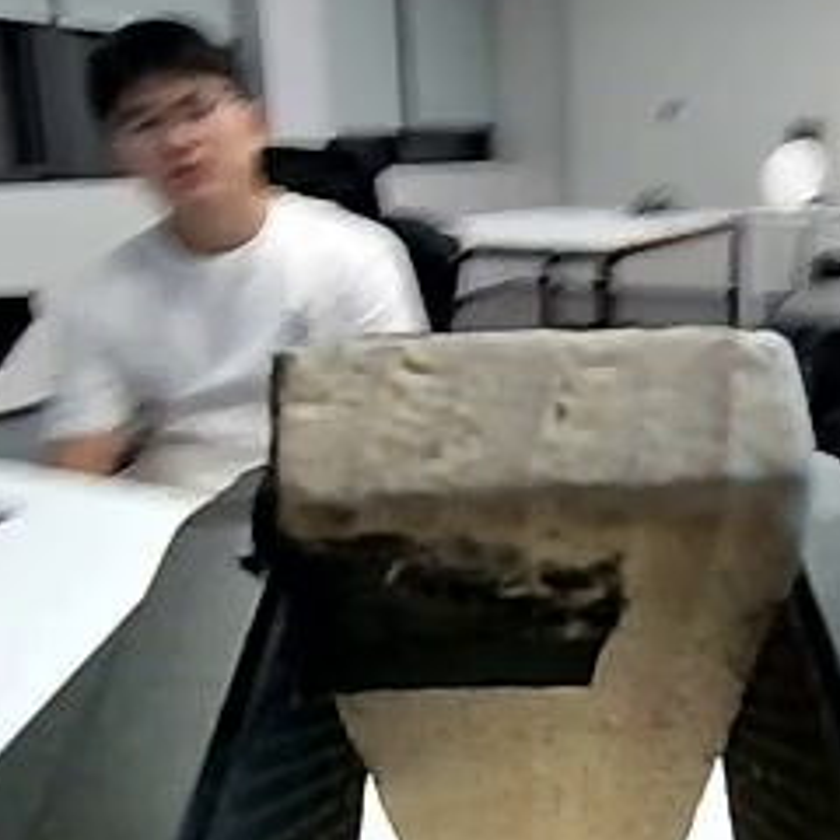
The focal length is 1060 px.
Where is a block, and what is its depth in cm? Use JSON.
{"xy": [540, 526], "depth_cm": 6.5}
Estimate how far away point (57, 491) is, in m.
1.121
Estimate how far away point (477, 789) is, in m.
0.090
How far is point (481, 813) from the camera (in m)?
0.094
